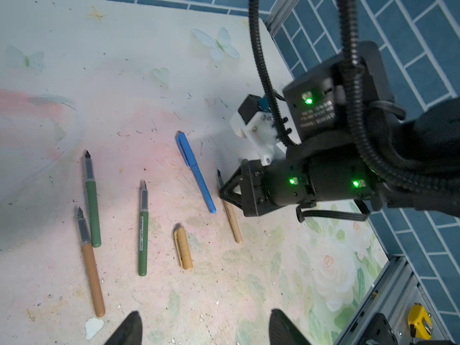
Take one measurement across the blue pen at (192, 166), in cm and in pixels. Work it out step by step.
Real size ≈ 13.6 cm
Opposite edges: (178, 133), (213, 213)
Size in the image = √((213 − 178)² + (213 − 133)²) = 87 px
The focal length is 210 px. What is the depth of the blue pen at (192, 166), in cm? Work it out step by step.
Distance from the camera = focal length × real size / size in the image = 210 × 13.6 / 87 = 32.8 cm
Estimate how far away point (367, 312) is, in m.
0.429
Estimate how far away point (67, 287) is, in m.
0.230
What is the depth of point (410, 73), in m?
0.430
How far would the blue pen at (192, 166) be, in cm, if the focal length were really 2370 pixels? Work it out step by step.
Distance from the camera = focal length × real size / size in the image = 2370 × 13.6 / 87 = 370.5 cm
